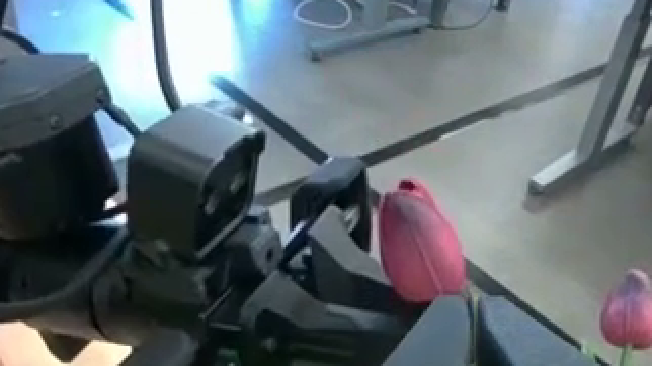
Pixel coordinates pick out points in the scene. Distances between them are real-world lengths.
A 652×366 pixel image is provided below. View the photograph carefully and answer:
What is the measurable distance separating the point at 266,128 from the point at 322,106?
287 mm

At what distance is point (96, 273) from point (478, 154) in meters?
2.298

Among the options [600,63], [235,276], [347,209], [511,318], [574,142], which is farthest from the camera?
[600,63]

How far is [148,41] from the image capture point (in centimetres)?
296.9

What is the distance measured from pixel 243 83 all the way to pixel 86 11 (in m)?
0.900

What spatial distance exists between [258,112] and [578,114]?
1380 mm

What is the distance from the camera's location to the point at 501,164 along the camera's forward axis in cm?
243.4

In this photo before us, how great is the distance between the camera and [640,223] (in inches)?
86.57

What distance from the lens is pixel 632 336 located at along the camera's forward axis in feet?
1.103

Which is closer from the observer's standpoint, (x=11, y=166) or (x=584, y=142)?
(x=11, y=166)

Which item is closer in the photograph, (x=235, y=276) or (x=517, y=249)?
(x=235, y=276)

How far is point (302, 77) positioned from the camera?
2849 millimetres

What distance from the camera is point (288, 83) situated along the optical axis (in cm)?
280.5

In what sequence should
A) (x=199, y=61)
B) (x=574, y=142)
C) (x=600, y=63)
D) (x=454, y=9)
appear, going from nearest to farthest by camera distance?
(x=574, y=142) → (x=199, y=61) → (x=600, y=63) → (x=454, y=9)

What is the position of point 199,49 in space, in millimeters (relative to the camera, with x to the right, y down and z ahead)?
(-531, -574, 2989)

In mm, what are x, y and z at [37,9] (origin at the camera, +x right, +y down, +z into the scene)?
(-1240, -756, 3119)

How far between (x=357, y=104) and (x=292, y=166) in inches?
20.97

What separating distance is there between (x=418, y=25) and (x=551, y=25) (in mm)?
874

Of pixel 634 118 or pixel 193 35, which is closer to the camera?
pixel 634 118

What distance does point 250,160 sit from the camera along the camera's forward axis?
274 mm

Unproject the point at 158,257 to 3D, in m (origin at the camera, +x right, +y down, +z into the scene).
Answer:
(-0.063, 0.029, 0.266)

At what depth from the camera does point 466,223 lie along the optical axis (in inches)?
84.12

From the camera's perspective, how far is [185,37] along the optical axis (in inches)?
120.69
